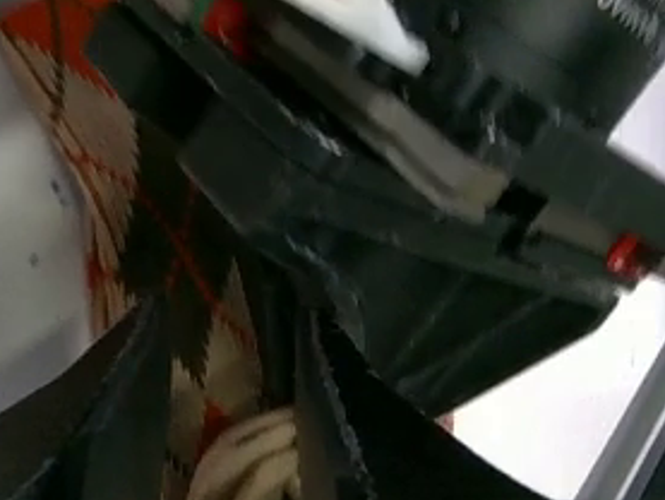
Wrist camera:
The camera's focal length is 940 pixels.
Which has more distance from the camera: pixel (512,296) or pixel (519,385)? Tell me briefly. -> I'd go with pixel (519,385).
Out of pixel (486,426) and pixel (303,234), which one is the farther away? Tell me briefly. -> Pixel (486,426) is further away.
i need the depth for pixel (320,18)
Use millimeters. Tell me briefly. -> It's about 107 millimeters away.
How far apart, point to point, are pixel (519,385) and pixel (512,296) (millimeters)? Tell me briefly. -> 159 millimeters or so.
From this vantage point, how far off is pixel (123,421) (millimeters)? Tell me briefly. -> 105 millimeters from the camera.
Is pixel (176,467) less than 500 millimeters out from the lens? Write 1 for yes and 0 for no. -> 1
